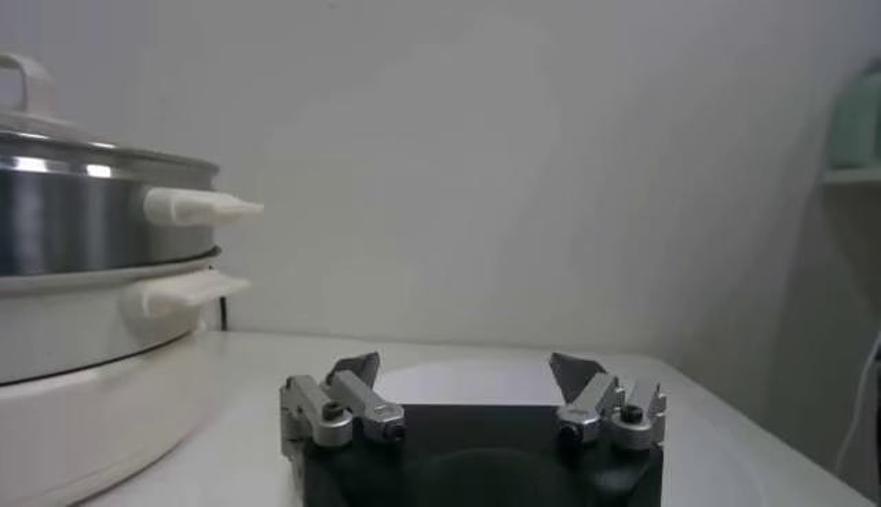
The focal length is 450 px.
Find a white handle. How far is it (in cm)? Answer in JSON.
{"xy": [175, 207], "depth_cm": 28.1}
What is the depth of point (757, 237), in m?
0.65
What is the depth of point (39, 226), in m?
0.24
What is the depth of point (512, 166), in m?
0.62
